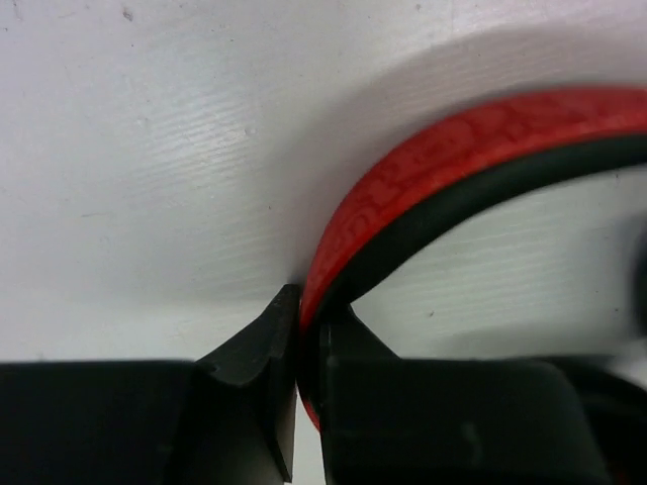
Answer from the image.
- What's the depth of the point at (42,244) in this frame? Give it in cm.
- 13.8 cm
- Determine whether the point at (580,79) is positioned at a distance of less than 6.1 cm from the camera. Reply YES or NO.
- NO
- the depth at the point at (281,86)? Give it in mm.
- 106 mm
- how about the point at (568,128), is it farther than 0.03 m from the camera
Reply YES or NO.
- YES
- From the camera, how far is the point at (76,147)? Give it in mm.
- 116 mm
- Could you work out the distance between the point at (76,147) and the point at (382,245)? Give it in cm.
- 9.5 cm
